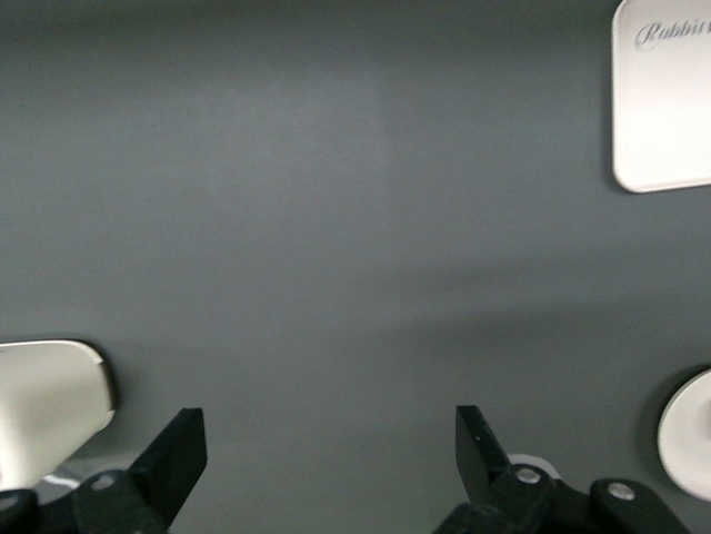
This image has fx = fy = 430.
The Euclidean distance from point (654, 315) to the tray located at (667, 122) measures 0.232 metres.
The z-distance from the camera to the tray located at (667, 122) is 0.491 metres.
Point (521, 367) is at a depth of 0.558 metres.
